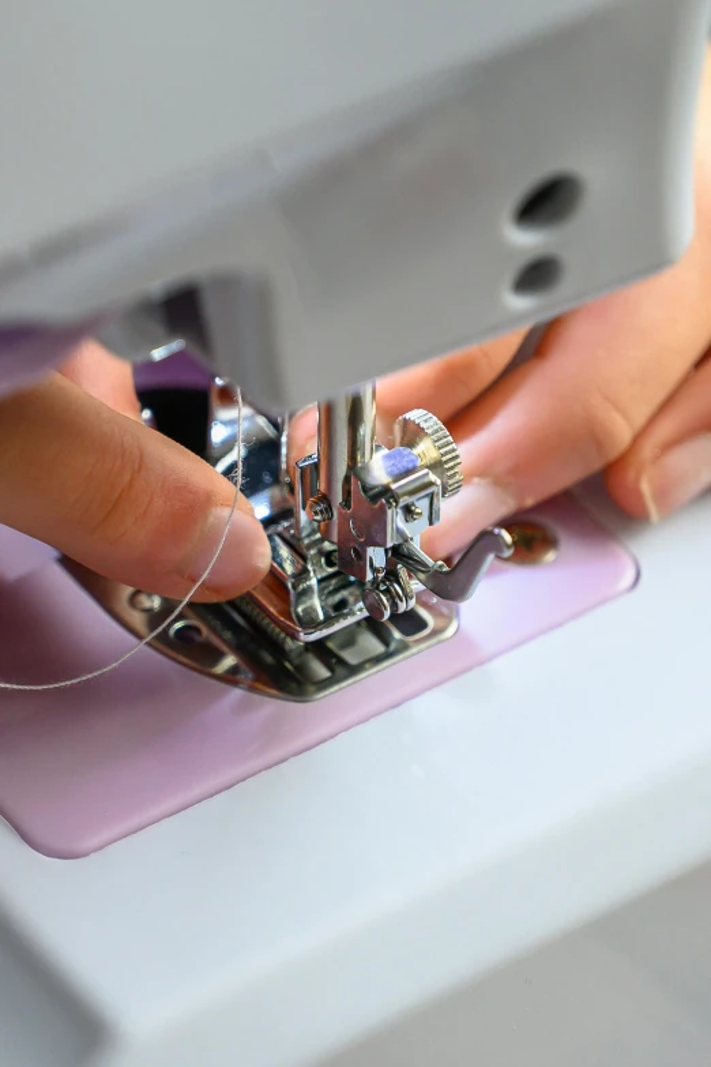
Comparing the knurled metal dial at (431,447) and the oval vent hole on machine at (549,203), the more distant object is the knurled metal dial.
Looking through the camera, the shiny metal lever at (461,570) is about 307 mm away.
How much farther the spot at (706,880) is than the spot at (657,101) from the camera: 71 mm.
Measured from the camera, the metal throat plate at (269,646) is 323 mm away.
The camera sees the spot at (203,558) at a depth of 308 mm.
